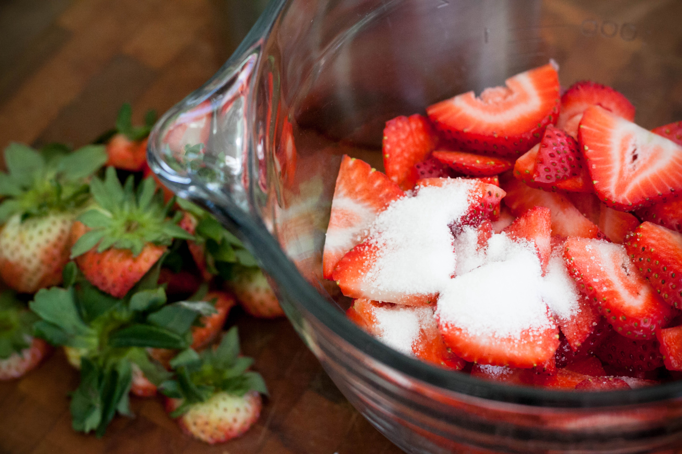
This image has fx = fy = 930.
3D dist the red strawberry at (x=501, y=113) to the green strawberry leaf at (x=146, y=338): 123 millimetres
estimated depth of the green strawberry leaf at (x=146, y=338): 276 millimetres
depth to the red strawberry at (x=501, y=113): 270 millimetres
